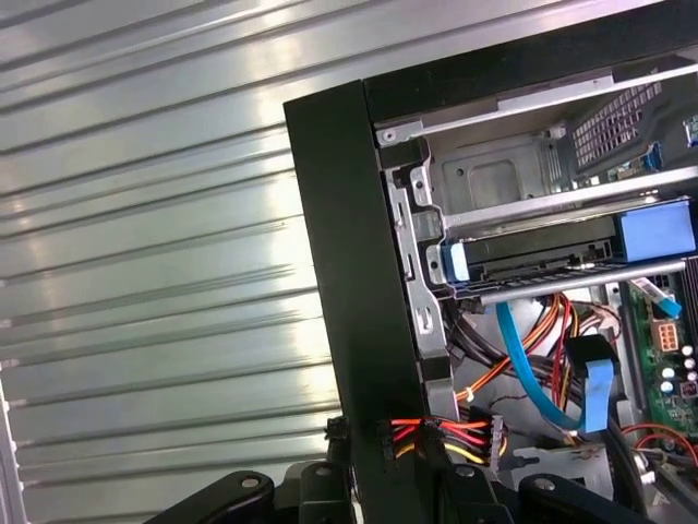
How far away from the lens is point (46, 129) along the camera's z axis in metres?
0.406

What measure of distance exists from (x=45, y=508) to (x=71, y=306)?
0.203 meters

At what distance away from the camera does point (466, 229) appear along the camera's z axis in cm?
20.2

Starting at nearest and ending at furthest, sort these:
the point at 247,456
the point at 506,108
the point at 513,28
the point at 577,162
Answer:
the point at 506,108 < the point at 577,162 < the point at 513,28 < the point at 247,456

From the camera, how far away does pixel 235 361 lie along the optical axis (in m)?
0.384

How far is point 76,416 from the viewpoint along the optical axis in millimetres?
412

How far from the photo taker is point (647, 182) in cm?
18.3

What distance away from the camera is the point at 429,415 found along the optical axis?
0.183 m

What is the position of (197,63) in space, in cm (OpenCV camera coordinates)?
(-13.4, -18.1, 38.0)

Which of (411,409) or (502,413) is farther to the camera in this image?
(502,413)

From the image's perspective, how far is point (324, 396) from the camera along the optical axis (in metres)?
0.372

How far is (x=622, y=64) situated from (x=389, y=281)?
0.407 ft

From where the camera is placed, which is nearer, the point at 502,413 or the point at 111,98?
the point at 502,413

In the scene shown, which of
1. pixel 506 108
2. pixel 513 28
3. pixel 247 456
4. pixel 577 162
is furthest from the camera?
pixel 247 456

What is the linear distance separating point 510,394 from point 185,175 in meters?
0.333

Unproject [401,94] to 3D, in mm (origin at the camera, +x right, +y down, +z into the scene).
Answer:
(22, -72, 178)

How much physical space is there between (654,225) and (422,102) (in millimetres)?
111

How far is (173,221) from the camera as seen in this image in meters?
0.390

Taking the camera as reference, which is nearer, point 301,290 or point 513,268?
point 513,268

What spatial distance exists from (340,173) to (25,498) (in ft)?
1.575

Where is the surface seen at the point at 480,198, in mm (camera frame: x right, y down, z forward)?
(104, -55, 341)

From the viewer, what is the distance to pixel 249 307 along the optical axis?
38.1 centimetres

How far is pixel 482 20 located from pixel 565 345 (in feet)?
0.960
